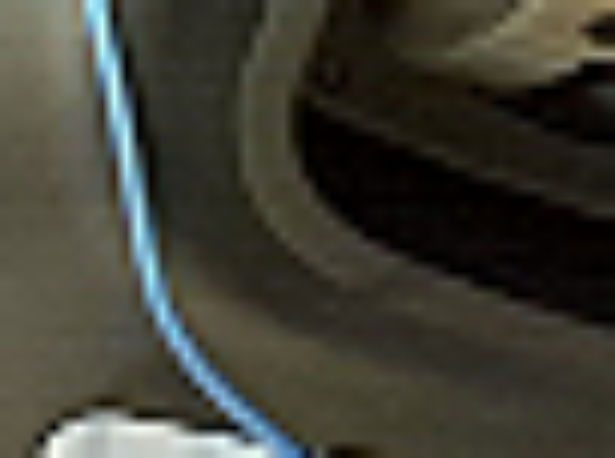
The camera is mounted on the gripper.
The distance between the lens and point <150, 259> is 21.1 centimetres.
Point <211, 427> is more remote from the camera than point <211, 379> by 4.2 centimetres.
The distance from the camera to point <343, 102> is 26.7 centimetres.
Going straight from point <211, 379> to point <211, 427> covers 4.5 centimetres.
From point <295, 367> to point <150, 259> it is 5.1 centimetres.
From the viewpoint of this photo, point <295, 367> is 24.6 centimetres away.
